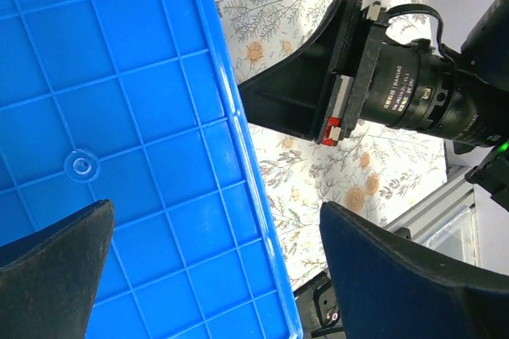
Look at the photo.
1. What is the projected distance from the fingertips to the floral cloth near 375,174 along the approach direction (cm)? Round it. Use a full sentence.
The floral cloth near 375,174 lies ahead of the gripper tips, along the gripper axis, by 23 cm.
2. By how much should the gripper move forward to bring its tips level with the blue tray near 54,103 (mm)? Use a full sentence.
To be level with the blue tray near 54,103, the gripper must still advance 79 mm.
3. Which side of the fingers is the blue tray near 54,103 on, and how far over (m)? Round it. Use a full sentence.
The left-right offset of the blue tray near 54,103 with respect to the end effector is 0.10 m to the left.
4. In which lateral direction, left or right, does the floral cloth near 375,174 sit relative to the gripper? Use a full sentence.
In this image, the floral cloth near 375,174 sits on the gripper's right.
